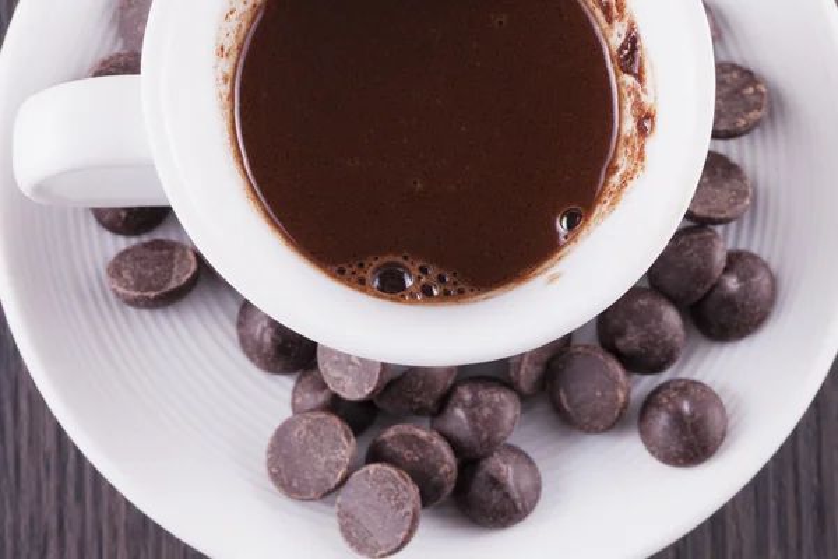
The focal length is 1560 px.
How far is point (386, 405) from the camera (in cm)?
19.4
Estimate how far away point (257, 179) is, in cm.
17.3
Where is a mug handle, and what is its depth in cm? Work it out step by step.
Pixel: (87, 146)
Endpoints: (14, 126), (152, 164)
Span in pixels = sqrt((152 - 14)^2 + (164 - 126)^2) = 143 px
Real span ≈ 1.5 cm
Depth = focal length * real span / span in pixels = 1560 * 1.5 / 143 = 16.4 cm
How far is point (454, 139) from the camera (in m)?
0.18
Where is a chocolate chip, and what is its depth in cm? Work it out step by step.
Pixel: (154, 274)
Endpoints: (108, 282), (200, 266)
Span in pixels = sqrt((200 - 108)^2 + (282 - 266)^2) = 93 px
Real span ≈ 1.2 cm
Depth = focal length * real span / span in pixels = 1560 * 1.2 / 93 = 20.1 cm
